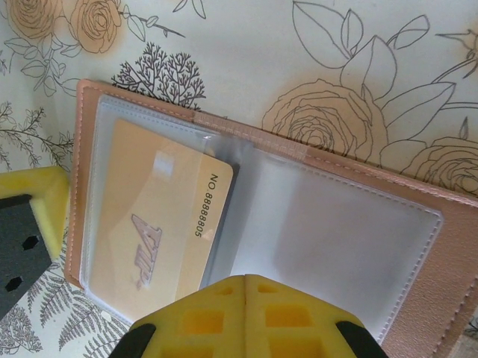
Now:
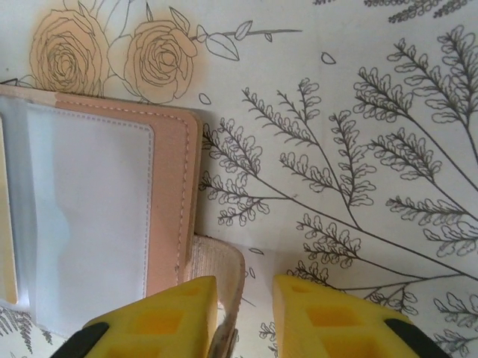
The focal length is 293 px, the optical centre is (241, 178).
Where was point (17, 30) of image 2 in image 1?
[258, 83]
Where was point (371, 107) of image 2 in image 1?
out of view
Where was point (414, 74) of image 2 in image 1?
out of view
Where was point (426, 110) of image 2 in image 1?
out of view
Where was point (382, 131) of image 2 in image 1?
out of view
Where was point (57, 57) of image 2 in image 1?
[306, 129]
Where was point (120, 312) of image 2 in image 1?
on the gripper
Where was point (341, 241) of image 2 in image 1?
out of view
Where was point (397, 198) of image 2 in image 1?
out of view
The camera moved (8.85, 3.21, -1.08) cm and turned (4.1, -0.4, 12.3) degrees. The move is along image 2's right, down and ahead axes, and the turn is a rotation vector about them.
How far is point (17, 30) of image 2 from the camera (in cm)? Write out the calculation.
Same point in image 1: (258, 83)
Lens distortion: small
With the camera's turn undone = (258, 83) rotated by (-4.1, 0.4, -12.3) degrees = (242, 104)
Parallax in x = 242 - 17 = 225 px
Pixels from centre = 242 - 241 = 1 px
Depth = (focal length * move right - pixels from centre * move ahead) / parallax = (293 * 8.85 - 1 * (-1.08)) / 225 = (2593.05 - (-1.08)) / 225 = 2594.13 / 225 = 11.5 cm
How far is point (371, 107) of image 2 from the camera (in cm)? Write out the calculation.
Same point in image 1: out of view, so can't triangulate
Depth by eye: about 7.5 cm
